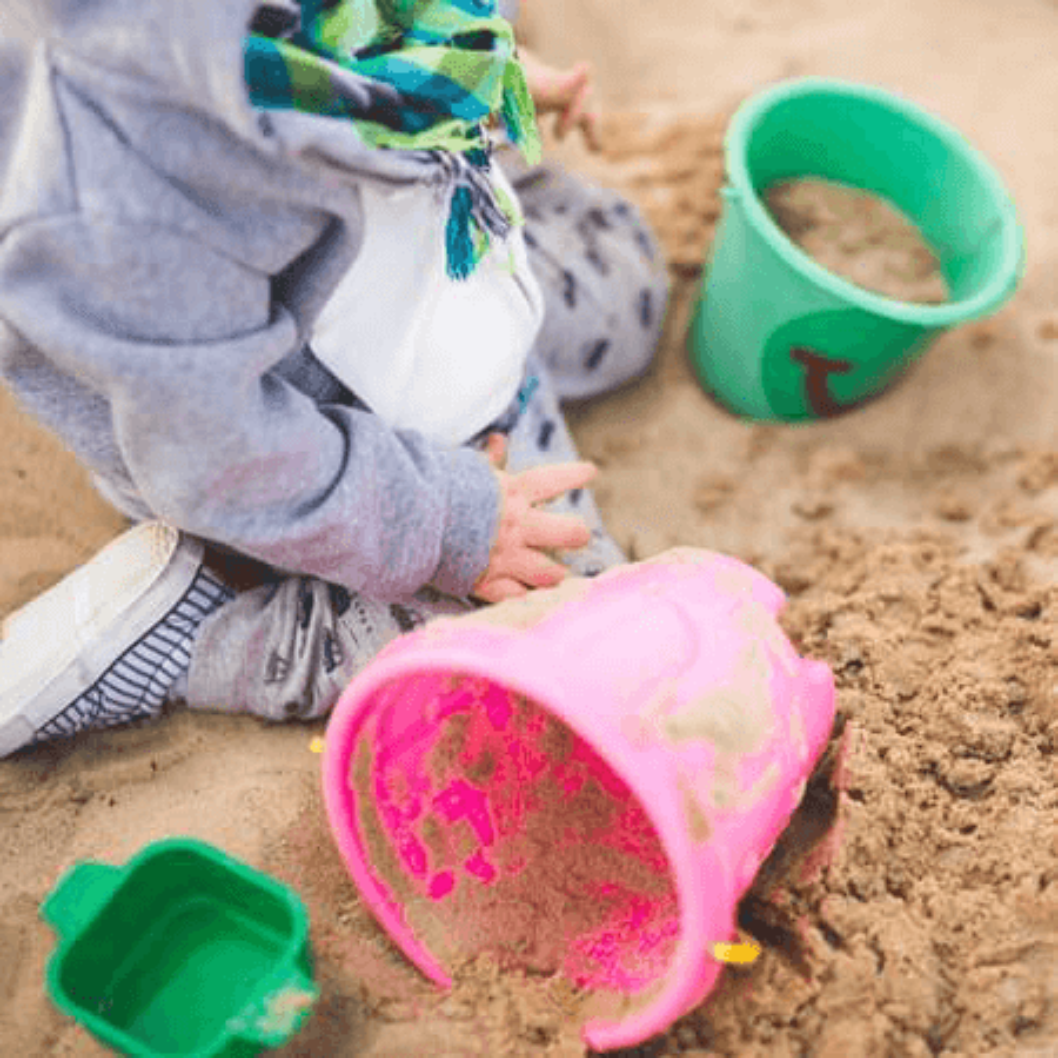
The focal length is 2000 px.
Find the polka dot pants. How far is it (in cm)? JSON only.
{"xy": [581, 323], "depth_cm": 95.3}
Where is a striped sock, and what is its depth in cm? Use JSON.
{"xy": [144, 666], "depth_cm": 81.1}
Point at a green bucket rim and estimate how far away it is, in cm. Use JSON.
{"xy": [849, 288], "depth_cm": 88.3}
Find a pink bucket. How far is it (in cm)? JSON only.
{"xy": [581, 781], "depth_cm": 78.4}
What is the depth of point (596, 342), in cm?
96.0
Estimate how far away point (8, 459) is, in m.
0.907
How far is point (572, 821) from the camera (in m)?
0.780
